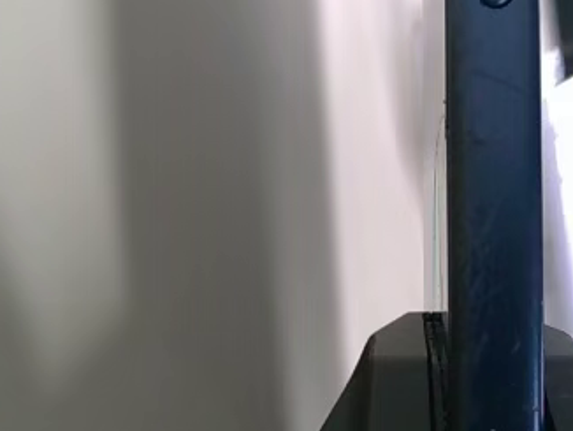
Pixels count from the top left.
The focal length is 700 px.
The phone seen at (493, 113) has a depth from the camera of 0.064 metres.
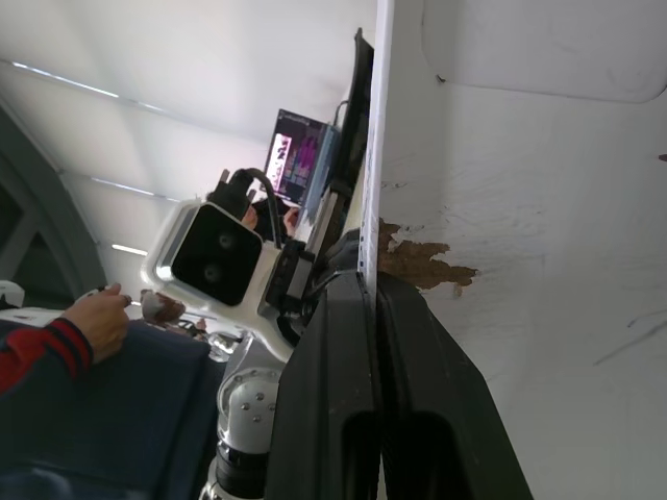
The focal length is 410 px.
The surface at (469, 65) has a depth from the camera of 0.121 metres.
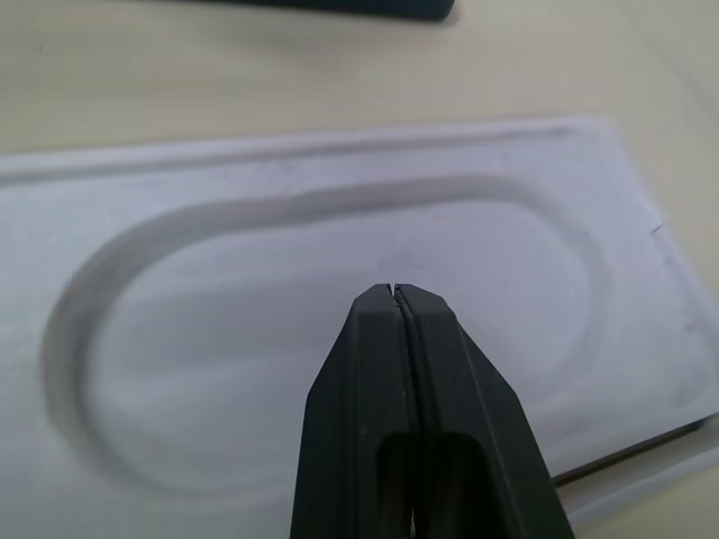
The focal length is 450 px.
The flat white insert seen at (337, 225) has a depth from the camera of 0.117 metres.
